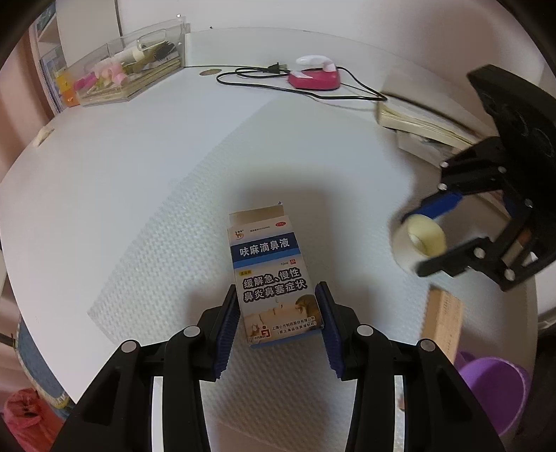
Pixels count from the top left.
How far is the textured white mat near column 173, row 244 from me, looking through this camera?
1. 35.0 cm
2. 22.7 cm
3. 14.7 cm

3

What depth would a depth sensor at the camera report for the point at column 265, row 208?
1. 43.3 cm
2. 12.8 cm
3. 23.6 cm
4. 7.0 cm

2

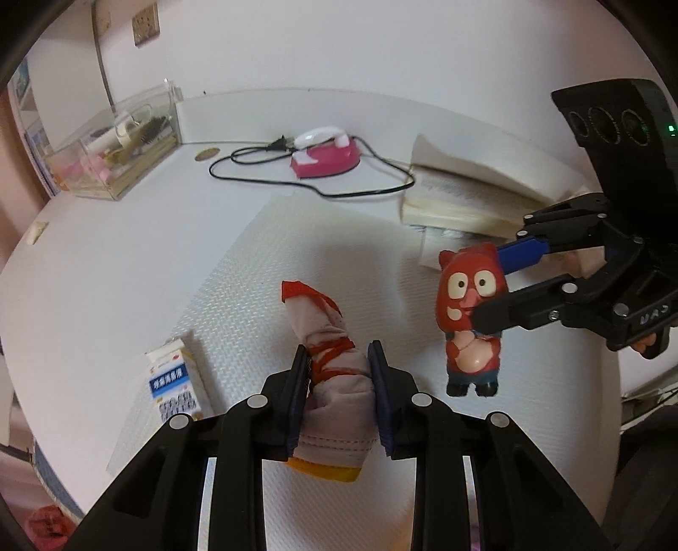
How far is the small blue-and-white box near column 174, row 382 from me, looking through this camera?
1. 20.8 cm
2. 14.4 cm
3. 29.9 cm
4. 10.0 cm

2

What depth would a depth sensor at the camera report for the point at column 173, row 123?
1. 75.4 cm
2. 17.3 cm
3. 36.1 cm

3

